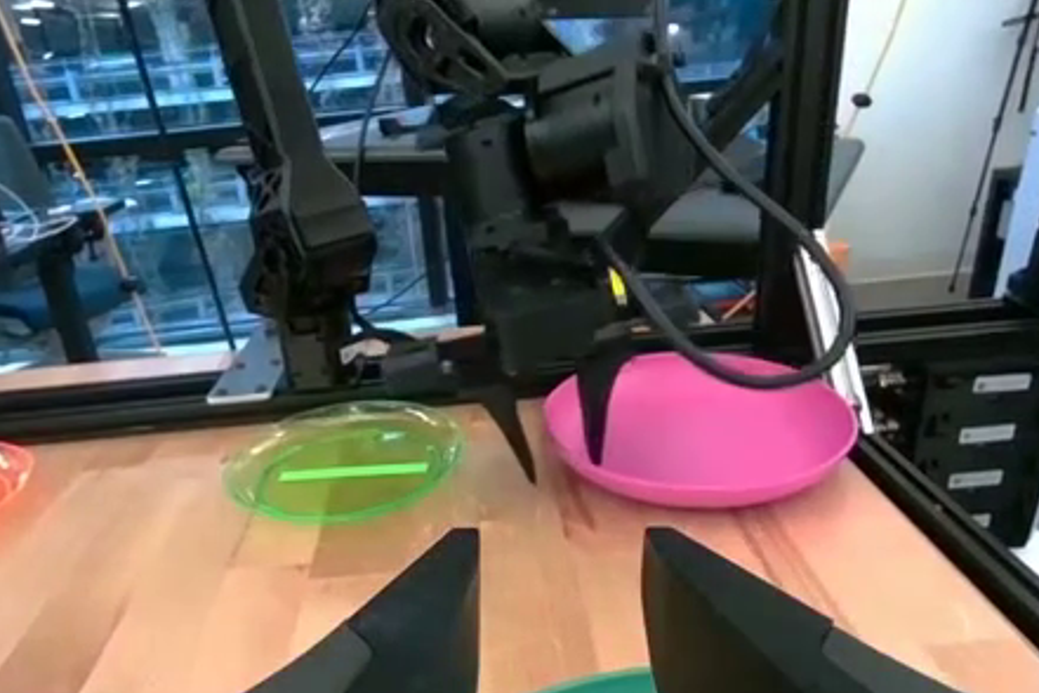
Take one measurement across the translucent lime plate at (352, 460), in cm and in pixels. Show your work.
True size ≈ 15.9 cm
Edges: (224, 478), (460, 448)
Size in the image = √((460 - 224)² + (478 - 448)²) = 238 px
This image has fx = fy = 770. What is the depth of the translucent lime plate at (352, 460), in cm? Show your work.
Depth = focal length × true size / size in the image = 770 × 15.9 / 238 = 51.4 cm
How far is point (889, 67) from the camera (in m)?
2.883
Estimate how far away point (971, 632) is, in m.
0.339
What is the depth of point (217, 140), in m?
2.977
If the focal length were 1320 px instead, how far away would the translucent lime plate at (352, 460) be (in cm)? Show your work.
Depth = focal length × true size / size in the image = 1320 × 15.9 / 238 = 88.2 cm
